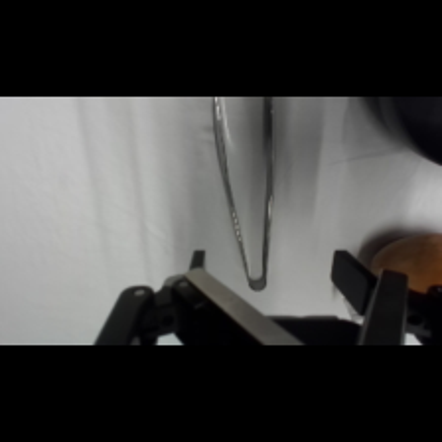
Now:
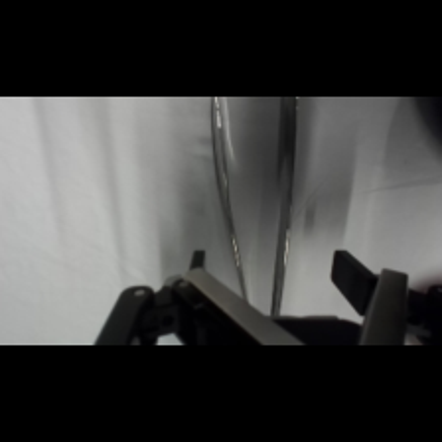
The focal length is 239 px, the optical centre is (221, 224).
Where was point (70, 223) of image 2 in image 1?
[107, 196]
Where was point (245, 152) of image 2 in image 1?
[238, 137]
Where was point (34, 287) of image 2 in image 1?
[80, 247]
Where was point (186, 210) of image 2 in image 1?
[195, 182]
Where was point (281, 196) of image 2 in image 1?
[266, 169]
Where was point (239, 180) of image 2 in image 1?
[235, 158]
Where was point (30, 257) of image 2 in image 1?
[77, 223]
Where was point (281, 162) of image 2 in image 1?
[265, 143]
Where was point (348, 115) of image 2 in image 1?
[314, 106]
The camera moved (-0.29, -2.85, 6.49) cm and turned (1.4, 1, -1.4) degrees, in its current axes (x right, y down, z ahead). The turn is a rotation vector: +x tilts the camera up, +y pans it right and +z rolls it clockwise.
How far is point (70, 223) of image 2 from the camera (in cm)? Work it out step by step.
Same point in image 1: (107, 196)
Lens distortion: small
Without the rotation = (107, 196) rotated by (-1.4, -1, 1.4) degrees = (103, 199)
Shift in x = 103 − 70 = 33 px
Pixels from centre = 103 − 221 = -118 px
Depth = (focal length × move right − pixels from centre × move ahead) ÷ shift = (239 × (-0.29) − (-118) × 6.49) ÷ 33 = (-69.31 − (-765.82)) ÷ 33 = 696.51 ÷ 33 = 21.1 cm
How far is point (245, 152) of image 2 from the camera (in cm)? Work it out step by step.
Same point in image 1: (238, 137)
Lens distortion: small
Without the rotation = (238, 137) rotated by (-1.4, -1, 1.4) degrees = (236, 144)
Shift in x = 236 − 245 = -9 px, too small to triangulate
Depth ≈ 18.6 cm
